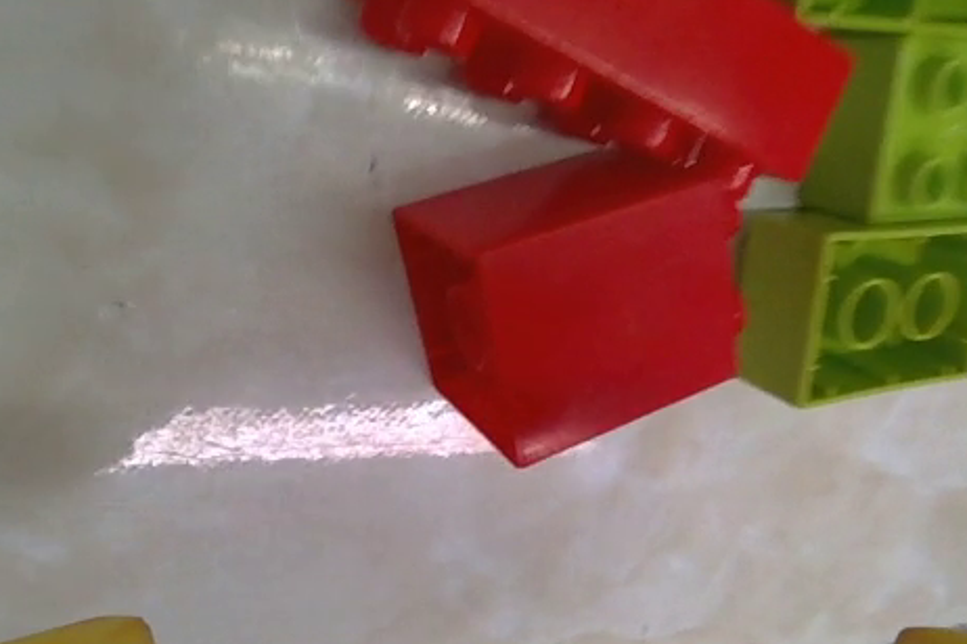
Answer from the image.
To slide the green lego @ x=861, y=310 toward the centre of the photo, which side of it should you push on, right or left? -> right
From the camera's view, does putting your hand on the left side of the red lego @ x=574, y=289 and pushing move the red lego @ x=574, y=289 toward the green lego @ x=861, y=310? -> yes
